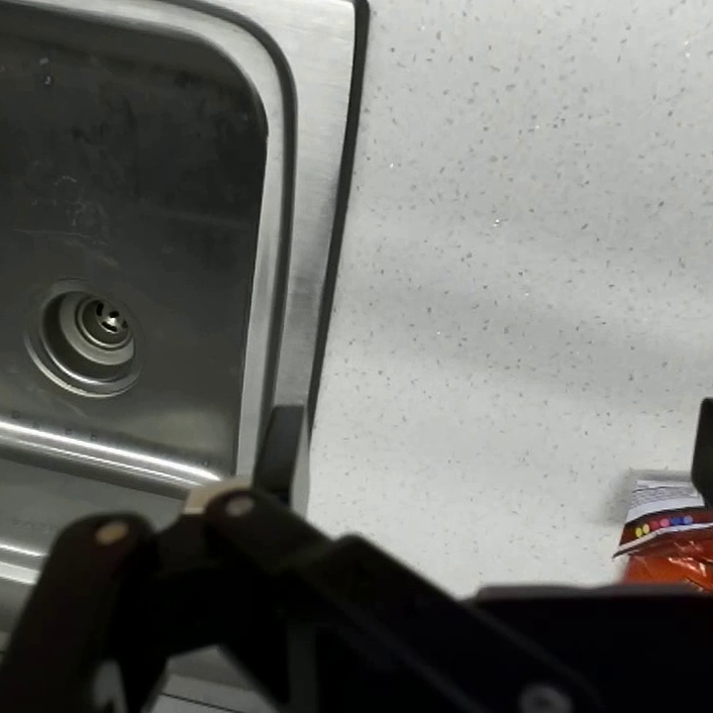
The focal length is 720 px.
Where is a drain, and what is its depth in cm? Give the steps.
Position in the image: (79, 338)
Edges: (39, 319), (138, 368)
Size in the image = √((138 − 39)² + (368 − 319)²) = 110 px
Actual size ≈ 9.9 cm
Distance = focal length × actual size / size in the image = 720 × 9.9 / 110 = 64.8 cm
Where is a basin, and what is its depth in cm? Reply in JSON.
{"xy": [36, 174], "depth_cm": 57.0}
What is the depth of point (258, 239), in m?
0.430
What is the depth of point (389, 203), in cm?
40.6
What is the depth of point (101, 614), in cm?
9.1
